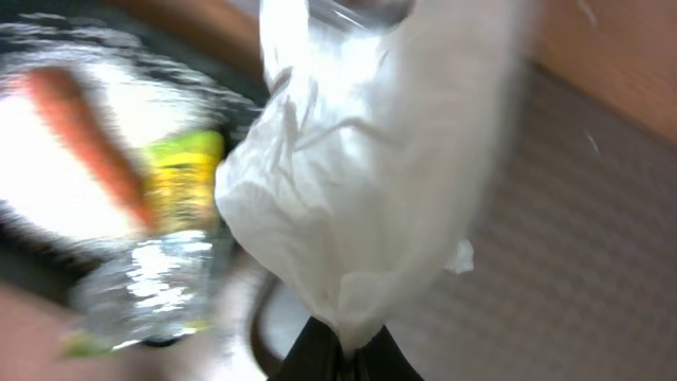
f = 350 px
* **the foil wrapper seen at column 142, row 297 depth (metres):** 0.22
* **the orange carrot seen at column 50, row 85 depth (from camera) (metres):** 0.24
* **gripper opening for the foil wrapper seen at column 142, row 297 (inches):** 3
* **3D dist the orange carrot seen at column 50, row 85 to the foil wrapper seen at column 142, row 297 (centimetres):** 16
